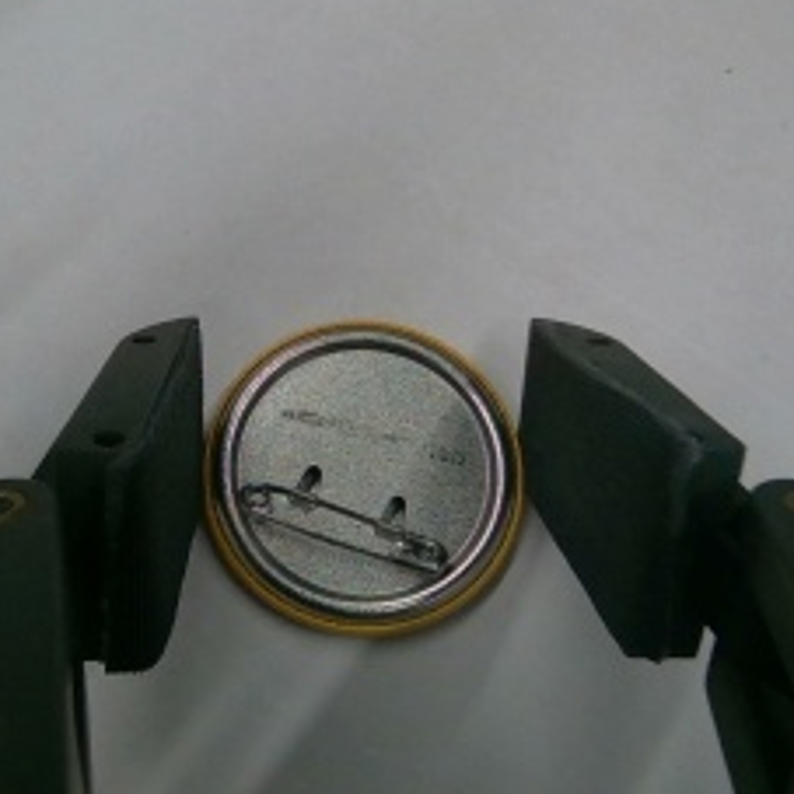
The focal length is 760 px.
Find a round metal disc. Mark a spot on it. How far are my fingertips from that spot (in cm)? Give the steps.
Where the fingertips would meet: at (382, 388), depth ≈ 11.2 cm
Round metal disc: at (362, 463), depth ≈ 10.8 cm
Ahead = object depth − fingertip depth = 10.8 − 11.2 = -0.4 cm
Right of the fingertips ≈ -0.3 cm
Down from the fingertips ≈ 1.1 cm
Total distance = √(ahead² + right² + down²) = √((-0.4)² + (-0.3)² + 1.1²) = 1.2 cm
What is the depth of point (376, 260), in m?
0.122
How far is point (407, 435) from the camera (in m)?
0.110
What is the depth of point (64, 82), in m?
0.132
